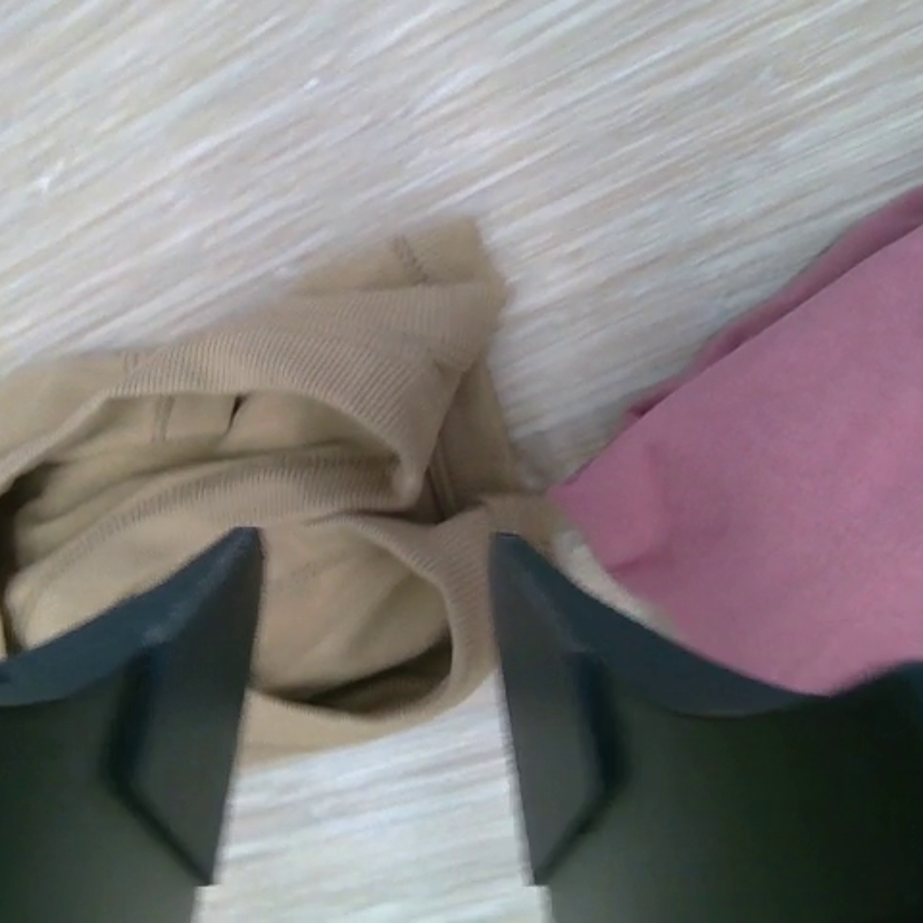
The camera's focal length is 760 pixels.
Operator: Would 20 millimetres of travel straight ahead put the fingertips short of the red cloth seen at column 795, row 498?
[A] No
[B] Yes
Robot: [A]
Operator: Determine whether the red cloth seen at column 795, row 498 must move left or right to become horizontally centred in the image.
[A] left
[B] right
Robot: [A]
